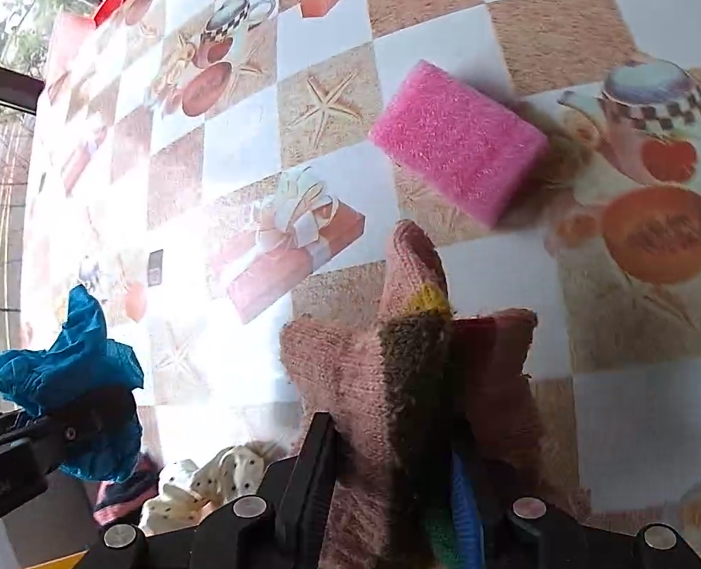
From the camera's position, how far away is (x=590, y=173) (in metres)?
0.159

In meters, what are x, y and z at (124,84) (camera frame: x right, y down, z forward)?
(-0.223, -0.196, 0.351)

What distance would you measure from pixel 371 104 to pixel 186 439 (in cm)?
23.2

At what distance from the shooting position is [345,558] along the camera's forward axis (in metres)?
0.111

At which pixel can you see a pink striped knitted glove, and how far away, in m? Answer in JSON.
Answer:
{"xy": [422, 368], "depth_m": 0.094}

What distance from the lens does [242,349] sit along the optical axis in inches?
9.47

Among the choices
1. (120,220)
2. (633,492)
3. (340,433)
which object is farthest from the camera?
(120,220)

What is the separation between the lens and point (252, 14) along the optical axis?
0.271 m

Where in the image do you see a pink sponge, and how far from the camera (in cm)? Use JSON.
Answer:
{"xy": [461, 142], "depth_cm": 16.7}

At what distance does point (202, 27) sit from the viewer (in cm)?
29.9

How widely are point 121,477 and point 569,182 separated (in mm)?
234

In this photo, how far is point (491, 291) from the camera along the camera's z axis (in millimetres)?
176

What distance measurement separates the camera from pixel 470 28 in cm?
19.0

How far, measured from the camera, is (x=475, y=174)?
165 mm

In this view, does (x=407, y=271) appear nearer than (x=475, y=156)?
Yes

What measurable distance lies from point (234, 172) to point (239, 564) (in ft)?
0.763

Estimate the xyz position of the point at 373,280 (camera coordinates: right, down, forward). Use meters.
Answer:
(0.011, -0.002, 0.204)

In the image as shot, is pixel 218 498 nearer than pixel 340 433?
No

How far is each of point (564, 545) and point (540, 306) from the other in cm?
11.8
